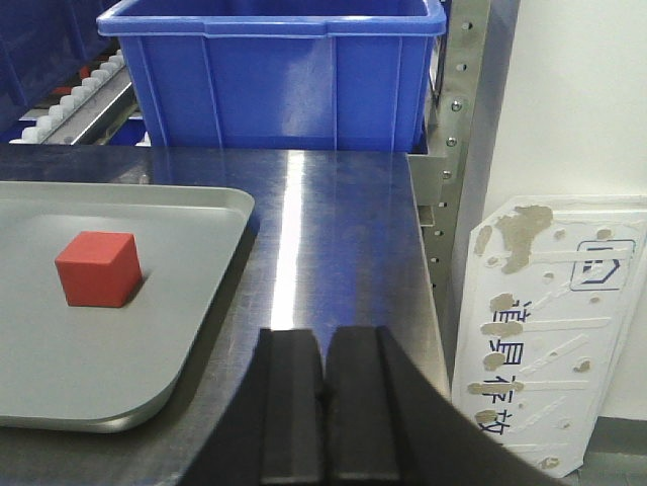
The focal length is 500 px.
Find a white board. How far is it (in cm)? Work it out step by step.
Pixel: (550, 323)
Opposite edges: (460, 320), (623, 340)
Size in the image = √((623 - 460)² + (340 - 320)²) = 164 px
True size ≈ 29.9 cm
Distance from the camera = focal length · true size / size in the image = 500 · 29.9 / 164 = 91.2 cm
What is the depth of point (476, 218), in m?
0.813
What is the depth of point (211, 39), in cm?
51.9
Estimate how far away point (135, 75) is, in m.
0.562
